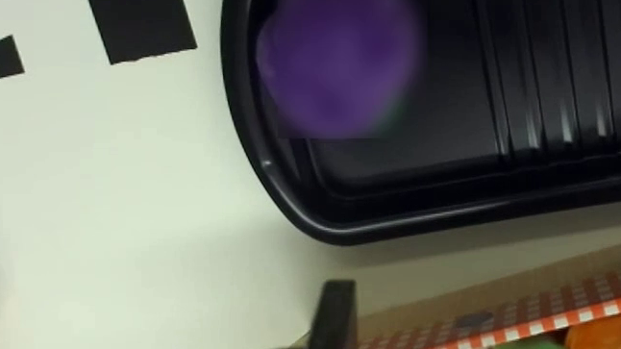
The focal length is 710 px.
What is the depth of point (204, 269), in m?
0.420
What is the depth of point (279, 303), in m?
0.424
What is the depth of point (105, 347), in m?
0.449
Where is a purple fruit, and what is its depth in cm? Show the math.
Location: (340, 40)
Endpoints: (278, 7), (403, 94)
Size in pixels = √((403 − 278)² + (94 − 7)²) = 152 px
Actual size ≈ 6.6 cm
Depth = focal length × actual size ÷ size in pixels = 710 × 6.6 ÷ 152 = 30.8 cm
